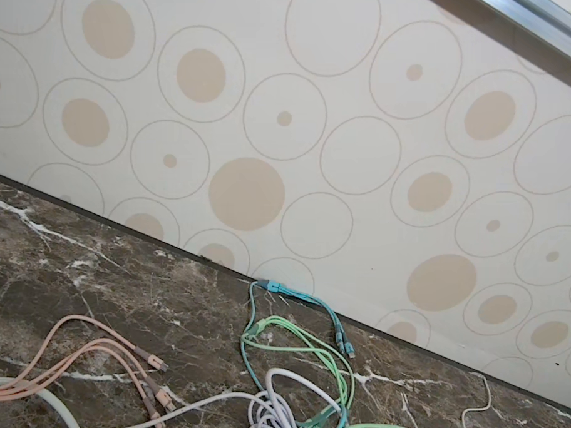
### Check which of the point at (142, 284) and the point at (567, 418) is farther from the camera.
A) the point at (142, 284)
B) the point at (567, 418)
B)

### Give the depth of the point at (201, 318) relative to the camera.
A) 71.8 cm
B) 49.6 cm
B)

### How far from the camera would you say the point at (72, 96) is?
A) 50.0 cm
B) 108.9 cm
A)

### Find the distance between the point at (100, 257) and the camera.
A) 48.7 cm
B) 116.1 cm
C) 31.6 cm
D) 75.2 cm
A)

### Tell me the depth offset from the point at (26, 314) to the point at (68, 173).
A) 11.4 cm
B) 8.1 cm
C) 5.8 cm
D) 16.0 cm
D)

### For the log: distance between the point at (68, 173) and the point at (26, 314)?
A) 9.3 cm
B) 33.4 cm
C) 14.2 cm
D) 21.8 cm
D)

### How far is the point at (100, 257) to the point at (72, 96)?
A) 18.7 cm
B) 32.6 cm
A)

